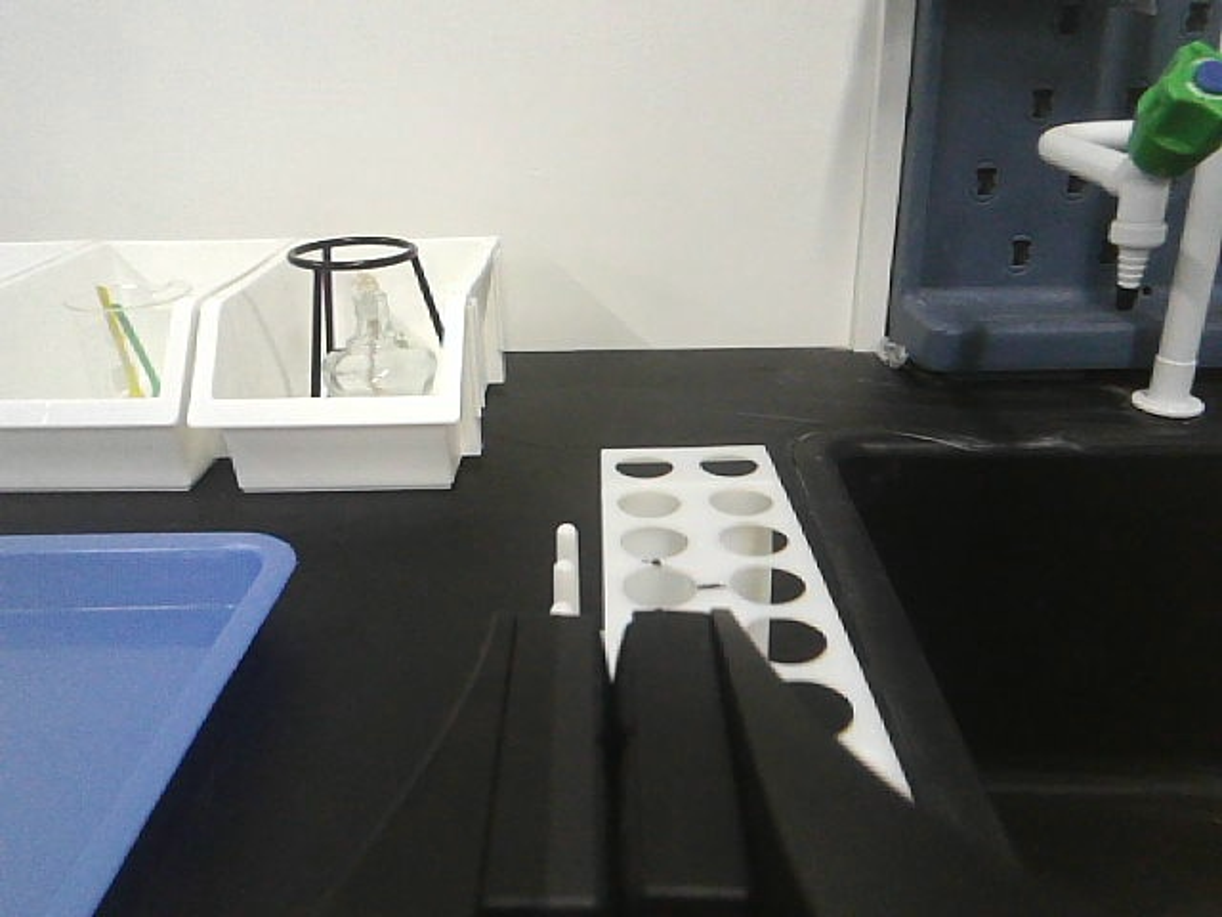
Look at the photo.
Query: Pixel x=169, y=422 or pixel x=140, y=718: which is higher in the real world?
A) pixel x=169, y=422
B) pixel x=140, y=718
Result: A)
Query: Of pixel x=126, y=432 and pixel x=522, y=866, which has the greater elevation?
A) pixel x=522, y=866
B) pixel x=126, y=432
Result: A)
